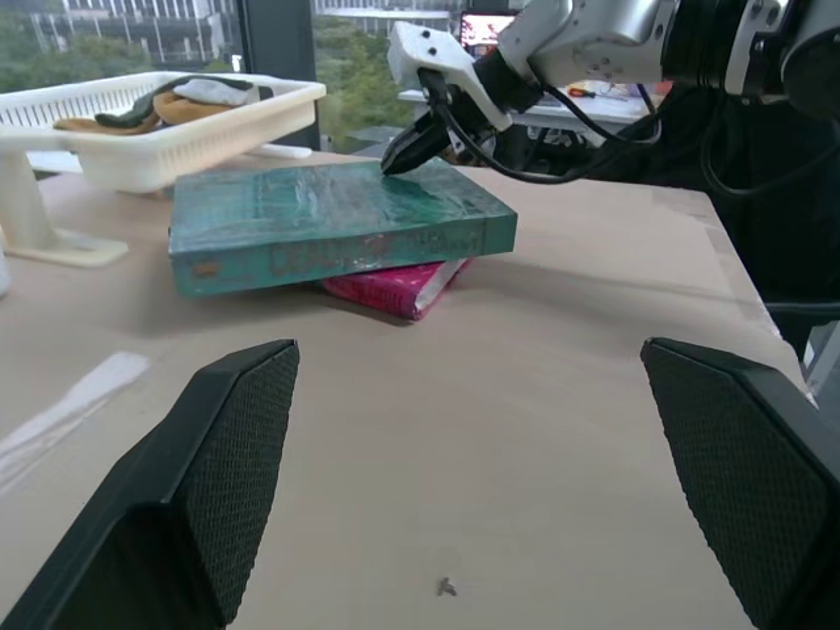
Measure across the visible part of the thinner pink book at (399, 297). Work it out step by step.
Actual size ≈ 3.5 cm
Edges: (395, 268), (402, 318)
Apparent size = √((402 − 395)² + (318 − 268)²) = 50 px
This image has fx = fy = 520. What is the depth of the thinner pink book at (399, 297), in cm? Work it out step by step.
Depth = focal length × actual size / apparent size = 520 × 3.5 / 50 = 36.4 cm
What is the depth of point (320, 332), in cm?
32.9
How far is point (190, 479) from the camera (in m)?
0.06
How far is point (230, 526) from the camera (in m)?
0.07
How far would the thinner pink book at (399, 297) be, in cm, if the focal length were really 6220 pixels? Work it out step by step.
Depth = focal length × actual size / apparent size = 6220 × 3.5 / 50 = 435.4 cm
